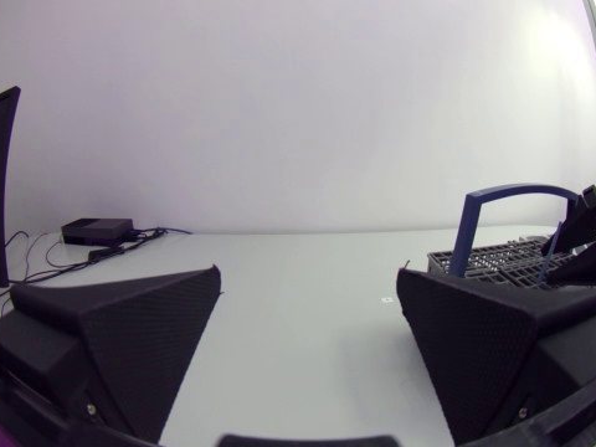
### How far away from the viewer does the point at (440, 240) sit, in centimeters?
About 70.2 cm.

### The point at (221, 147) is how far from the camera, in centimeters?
About 74.8 cm.

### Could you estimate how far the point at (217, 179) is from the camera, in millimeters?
About 775 mm.

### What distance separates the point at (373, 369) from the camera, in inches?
About 11.6 in.

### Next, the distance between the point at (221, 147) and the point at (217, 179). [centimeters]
About 9.3 cm.

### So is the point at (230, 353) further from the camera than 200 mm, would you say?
Yes.

